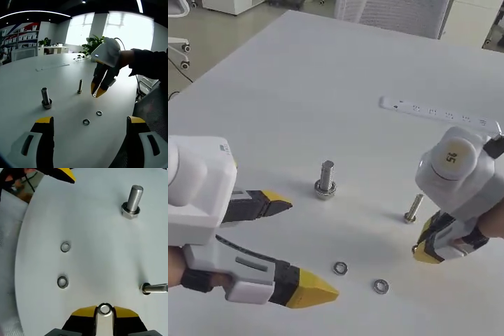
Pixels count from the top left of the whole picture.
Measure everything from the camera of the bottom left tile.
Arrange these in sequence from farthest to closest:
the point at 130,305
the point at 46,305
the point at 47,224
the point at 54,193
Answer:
the point at 54,193 > the point at 47,224 > the point at 46,305 > the point at 130,305

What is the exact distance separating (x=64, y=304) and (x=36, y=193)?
1.088 ft

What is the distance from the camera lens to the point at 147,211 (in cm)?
17.2

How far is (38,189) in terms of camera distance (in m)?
0.28

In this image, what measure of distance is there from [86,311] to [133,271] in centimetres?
9.3

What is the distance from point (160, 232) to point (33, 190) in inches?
15.53

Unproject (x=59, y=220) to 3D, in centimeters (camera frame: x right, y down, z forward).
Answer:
(-5.1, -6.4, 19.4)

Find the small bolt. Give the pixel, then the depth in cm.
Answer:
[155,288], 8.9 cm

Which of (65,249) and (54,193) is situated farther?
(54,193)

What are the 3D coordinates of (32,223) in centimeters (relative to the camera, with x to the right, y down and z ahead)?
(-12.2, -6.9, 20.9)

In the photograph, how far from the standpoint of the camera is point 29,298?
0.15m

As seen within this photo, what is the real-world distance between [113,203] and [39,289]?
0.22 metres

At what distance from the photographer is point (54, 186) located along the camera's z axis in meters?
0.26

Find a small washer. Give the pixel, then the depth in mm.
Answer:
(106,310), 105 mm

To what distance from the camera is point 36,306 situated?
0.14 m

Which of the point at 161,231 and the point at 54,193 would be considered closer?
the point at 161,231

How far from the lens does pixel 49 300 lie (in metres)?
0.14

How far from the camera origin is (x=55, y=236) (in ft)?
0.59

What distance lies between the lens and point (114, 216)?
176mm
